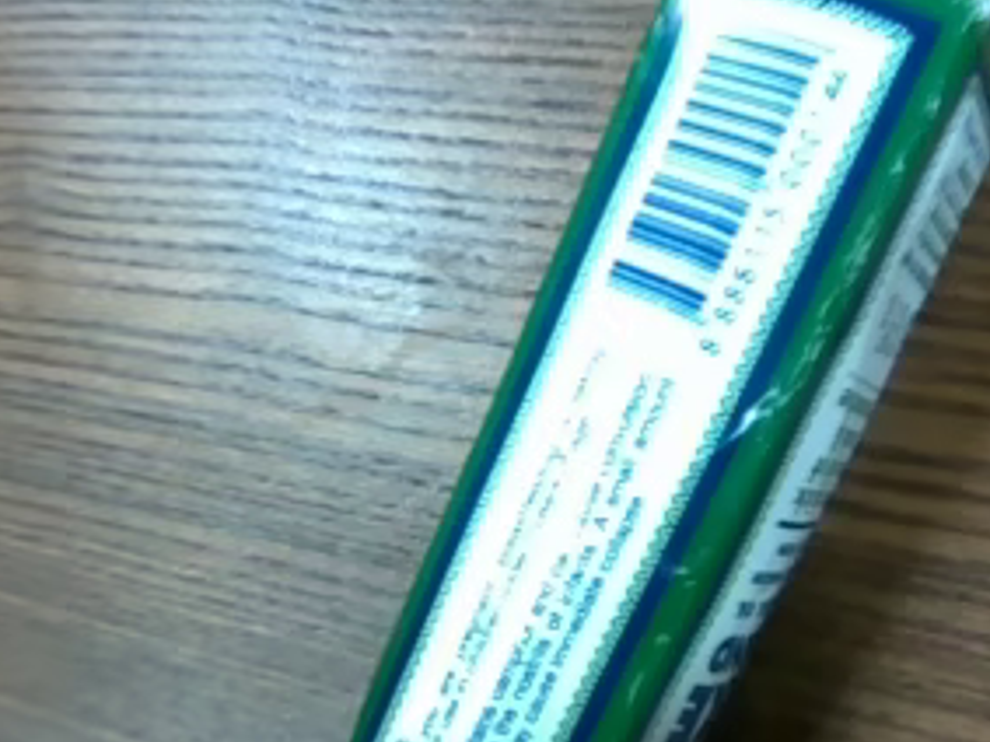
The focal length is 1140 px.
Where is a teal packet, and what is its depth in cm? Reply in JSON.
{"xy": [799, 145], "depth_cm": 8.9}
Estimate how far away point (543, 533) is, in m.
0.097
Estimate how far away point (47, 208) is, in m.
0.162
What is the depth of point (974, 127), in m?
0.093
